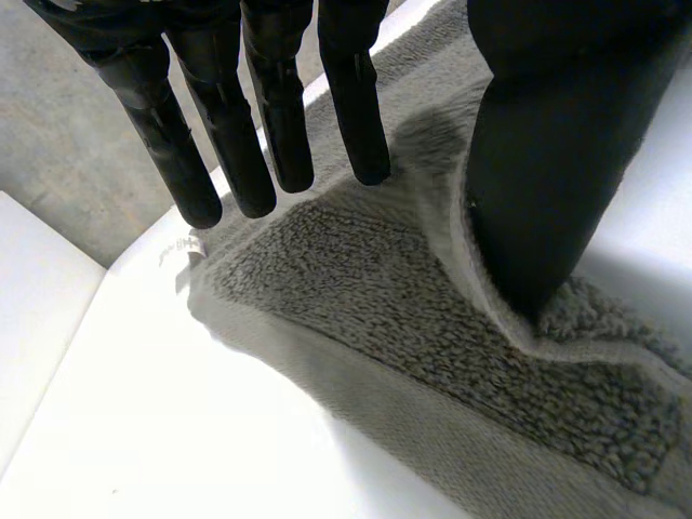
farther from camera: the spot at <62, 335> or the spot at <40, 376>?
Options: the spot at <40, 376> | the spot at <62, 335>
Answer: the spot at <62, 335>
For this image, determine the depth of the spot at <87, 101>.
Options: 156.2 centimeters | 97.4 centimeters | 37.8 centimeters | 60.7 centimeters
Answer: 60.7 centimeters
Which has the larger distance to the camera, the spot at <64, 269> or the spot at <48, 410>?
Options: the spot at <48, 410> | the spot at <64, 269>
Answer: the spot at <64, 269>
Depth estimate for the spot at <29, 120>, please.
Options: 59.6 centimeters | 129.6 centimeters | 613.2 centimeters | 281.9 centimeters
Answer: 59.6 centimeters
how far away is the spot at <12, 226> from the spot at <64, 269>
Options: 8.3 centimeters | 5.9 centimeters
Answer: 8.3 centimeters
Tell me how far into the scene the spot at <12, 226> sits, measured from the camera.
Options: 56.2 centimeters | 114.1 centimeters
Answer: 56.2 centimeters
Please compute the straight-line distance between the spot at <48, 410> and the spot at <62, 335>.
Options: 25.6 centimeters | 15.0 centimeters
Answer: 15.0 centimeters
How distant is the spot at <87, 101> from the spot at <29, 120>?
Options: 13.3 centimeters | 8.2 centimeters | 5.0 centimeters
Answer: 8.2 centimeters
